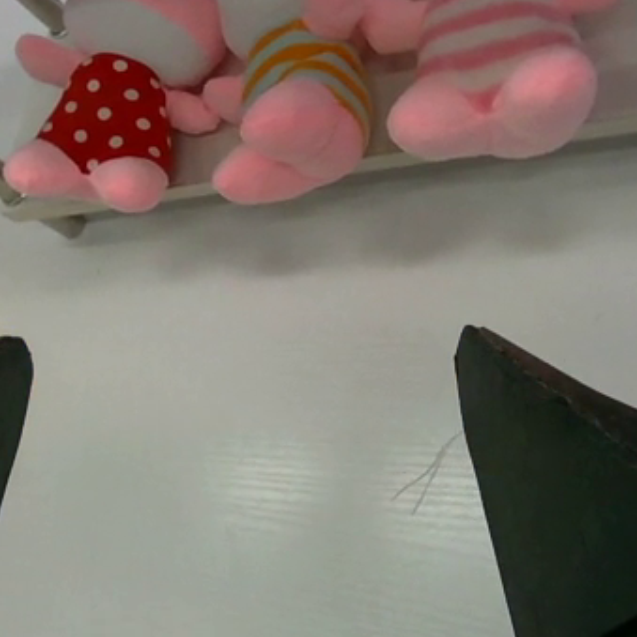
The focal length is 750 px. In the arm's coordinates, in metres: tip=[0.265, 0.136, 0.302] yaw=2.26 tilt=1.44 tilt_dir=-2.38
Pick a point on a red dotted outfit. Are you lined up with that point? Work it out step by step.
Red dotted outfit: at (109, 113)
Going straight down, the gripper lands at: (547, 552)
Error right in the image ≈ -0.177 m
Error up in the image ≈ 0.247 m
Image right, in the arm's axes = (cos(yaw), sin(yaw)) = (cos(2.26), sin(2.26)) = (-0.636, 0.772)
Image up, in the arm's axes = (-sin(yaw), cos(yaw)) = (-0.772, -0.636)
Move = error right × image right + error up × image up = -0.177 × (-0.636, 0.772) + 0.247 × (-0.772, -0.636) = (-0.078, -0.294) m
Target = tip + move = (0.265, 0.136) + (-0.078, -0.294) = (0.187, -0.158) m
Length of the move = √((-0.078)² + (-0.294)²) = 0.304 m
Lined up (within 0.02 m)? 0.304 ≥ 0.02, so no
